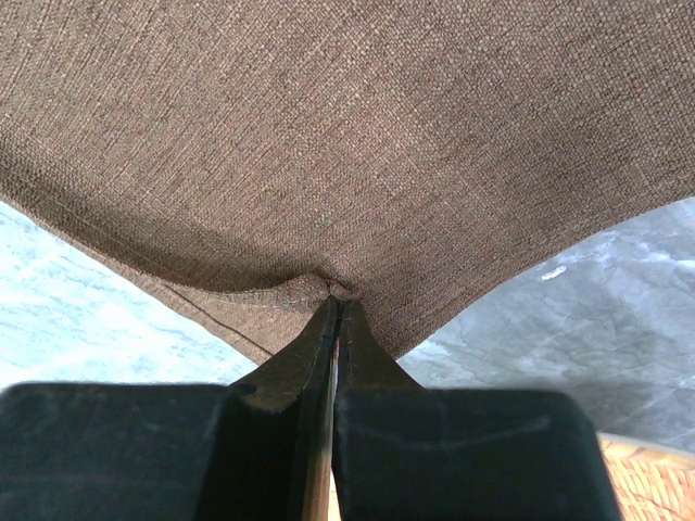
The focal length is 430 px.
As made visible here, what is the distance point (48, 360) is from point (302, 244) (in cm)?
16.7

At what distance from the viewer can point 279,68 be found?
4.44 inches

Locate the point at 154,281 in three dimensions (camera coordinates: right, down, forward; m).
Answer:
(-0.076, 0.009, 0.160)

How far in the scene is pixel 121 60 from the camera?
0.11m

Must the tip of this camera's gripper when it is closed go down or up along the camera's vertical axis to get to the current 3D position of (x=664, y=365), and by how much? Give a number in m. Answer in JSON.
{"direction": "down", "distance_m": 0.026}

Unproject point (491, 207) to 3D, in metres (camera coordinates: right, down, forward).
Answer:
(0.042, -0.015, 0.131)

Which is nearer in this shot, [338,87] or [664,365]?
[338,87]

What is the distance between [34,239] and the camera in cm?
16.3

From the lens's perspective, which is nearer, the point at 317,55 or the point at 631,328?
the point at 317,55

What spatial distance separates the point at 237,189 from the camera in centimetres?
13.6

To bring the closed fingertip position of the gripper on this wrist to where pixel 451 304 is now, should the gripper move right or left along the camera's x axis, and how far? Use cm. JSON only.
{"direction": "right", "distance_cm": 3.9}

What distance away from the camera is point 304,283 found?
151 mm

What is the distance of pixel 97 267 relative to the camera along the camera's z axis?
0.17m

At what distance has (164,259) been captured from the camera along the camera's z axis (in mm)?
155

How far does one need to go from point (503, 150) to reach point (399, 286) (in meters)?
0.06

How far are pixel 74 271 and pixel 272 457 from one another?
0.533ft

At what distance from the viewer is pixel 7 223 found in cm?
15.9

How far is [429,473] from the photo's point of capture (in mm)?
30

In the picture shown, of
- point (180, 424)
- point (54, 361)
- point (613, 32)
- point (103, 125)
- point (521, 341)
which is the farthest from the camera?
point (54, 361)

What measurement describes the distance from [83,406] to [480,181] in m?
0.12

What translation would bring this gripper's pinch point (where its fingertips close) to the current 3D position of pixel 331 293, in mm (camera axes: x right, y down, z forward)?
(-3, -6, 3)

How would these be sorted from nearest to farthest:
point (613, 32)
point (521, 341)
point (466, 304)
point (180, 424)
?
point (180, 424)
point (613, 32)
point (466, 304)
point (521, 341)

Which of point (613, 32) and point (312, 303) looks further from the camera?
point (312, 303)

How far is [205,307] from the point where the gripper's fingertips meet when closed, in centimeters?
6.1

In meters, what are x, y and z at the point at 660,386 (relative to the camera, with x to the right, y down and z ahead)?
(0.133, 0.056, 0.185)
